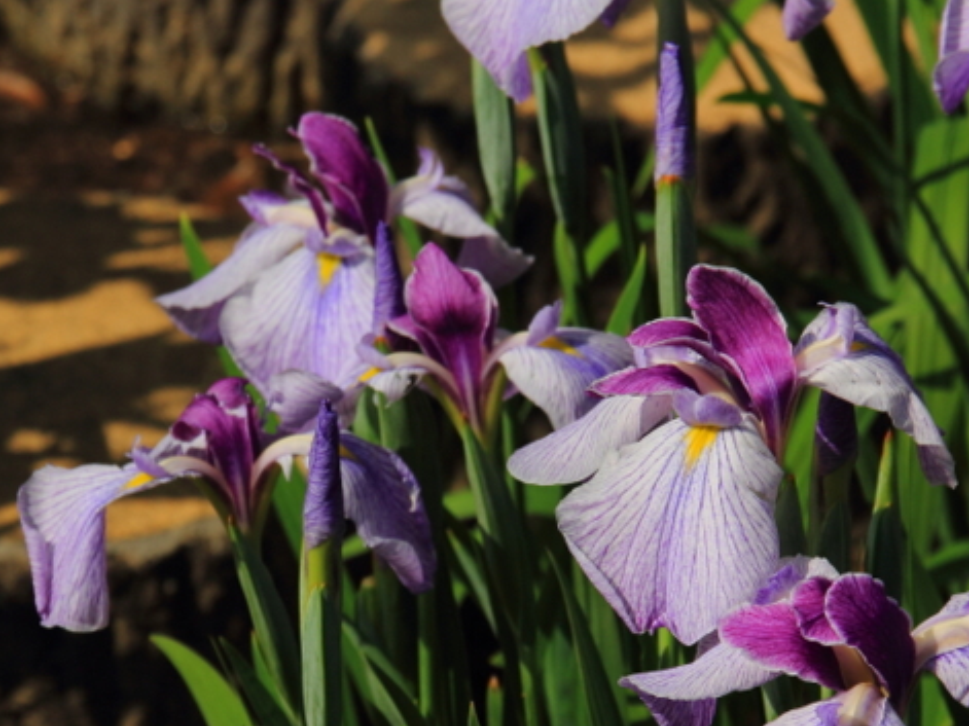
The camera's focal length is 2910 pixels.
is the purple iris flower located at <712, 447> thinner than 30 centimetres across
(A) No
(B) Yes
B
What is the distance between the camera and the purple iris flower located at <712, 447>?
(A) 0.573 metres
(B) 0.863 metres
B
